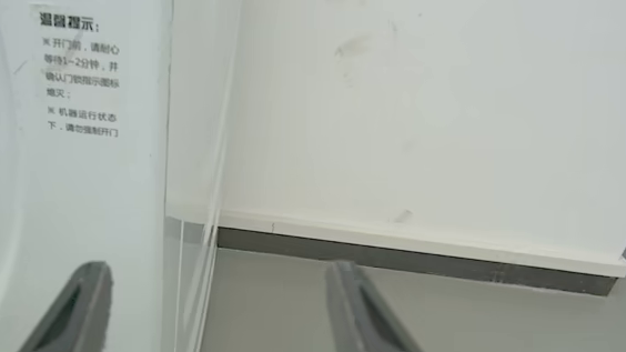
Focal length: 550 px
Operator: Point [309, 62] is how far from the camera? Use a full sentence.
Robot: In camera coordinates, point [309, 62] has a depth of 32.1 in.
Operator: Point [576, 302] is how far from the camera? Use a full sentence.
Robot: In camera coordinates, point [576, 302] has a depth of 38.3 in.
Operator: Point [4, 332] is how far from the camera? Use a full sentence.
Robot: In camera coordinates, point [4, 332] has a depth of 10.3 in.
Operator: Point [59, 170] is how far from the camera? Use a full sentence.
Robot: In camera coordinates, point [59, 170] has a depth of 8.7 in.
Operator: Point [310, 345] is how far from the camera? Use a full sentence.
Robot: In camera coordinates, point [310, 345] has a depth of 30.6 in.
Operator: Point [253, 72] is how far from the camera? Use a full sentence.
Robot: In camera coordinates, point [253, 72] has a depth of 32.4 in.
